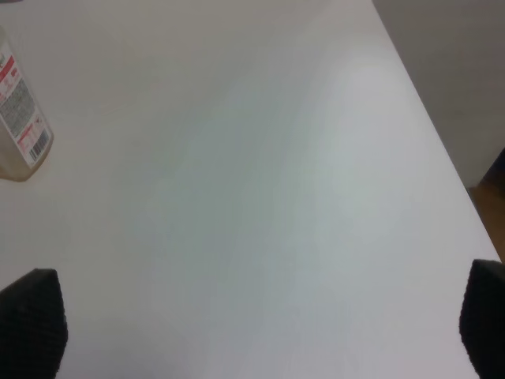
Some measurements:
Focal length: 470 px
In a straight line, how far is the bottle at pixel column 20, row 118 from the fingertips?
0.34 m
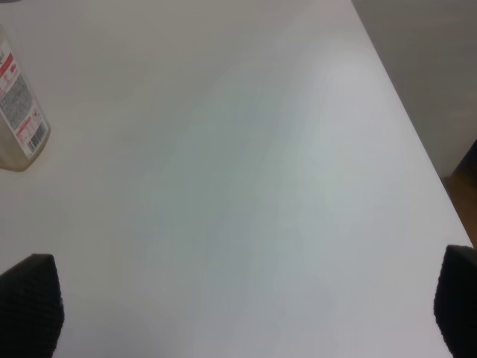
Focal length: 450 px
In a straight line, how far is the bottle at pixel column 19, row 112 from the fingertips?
0.34 m
